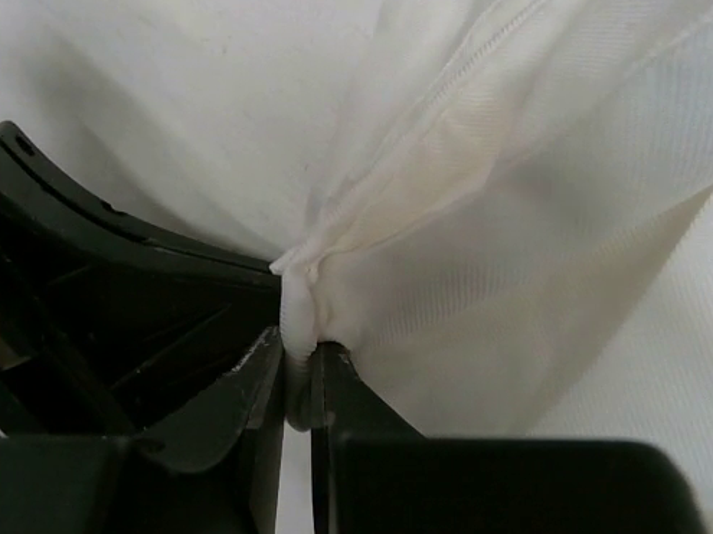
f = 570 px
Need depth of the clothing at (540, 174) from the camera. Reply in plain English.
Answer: Depth: 17.1 centimeters.
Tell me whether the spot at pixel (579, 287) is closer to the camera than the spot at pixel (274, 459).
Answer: nope
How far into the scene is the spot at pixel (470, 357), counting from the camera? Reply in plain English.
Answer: Approximately 18.8 centimeters.
